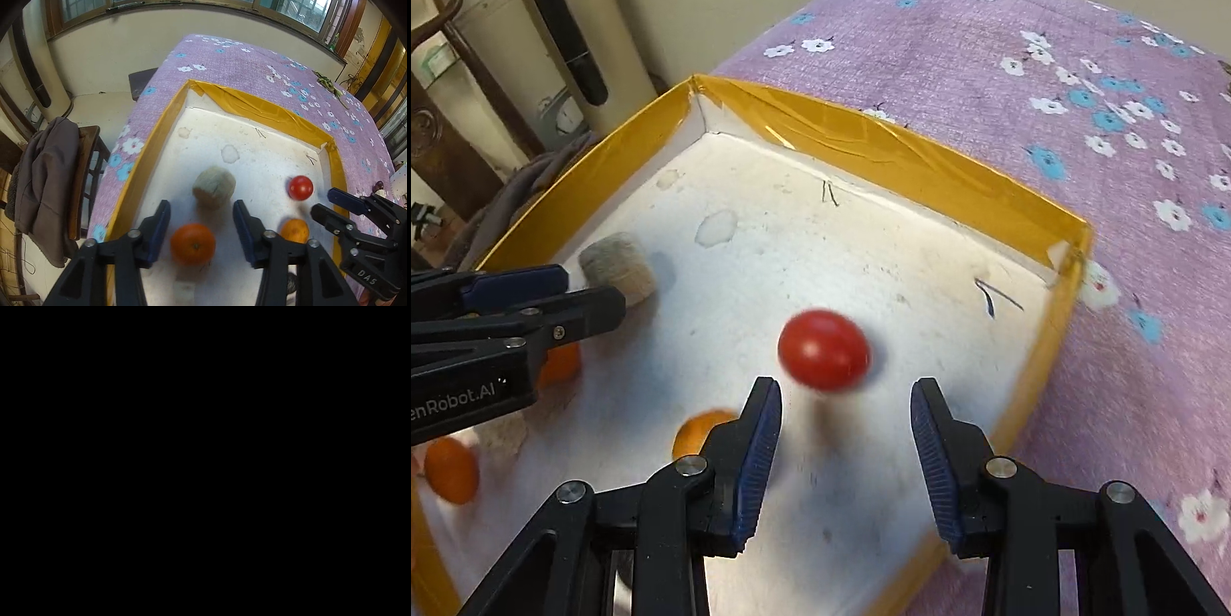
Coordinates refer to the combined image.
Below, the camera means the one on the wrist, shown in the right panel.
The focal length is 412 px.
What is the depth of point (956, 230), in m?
0.18
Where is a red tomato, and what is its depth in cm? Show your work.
Location: (822, 348)
Edges: (782, 331), (868, 370)
Apparent span = sqrt((868 - 782)^2 + (370 - 331)^2) = 94 px
Physical span ≈ 3.3 cm
Depth = focal length * physical span / apparent span = 412 * 3.3 / 94 = 14.5 cm
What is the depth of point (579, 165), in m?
0.18
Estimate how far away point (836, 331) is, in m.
0.14
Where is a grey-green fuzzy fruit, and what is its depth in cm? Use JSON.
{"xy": [618, 267], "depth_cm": 15.8}
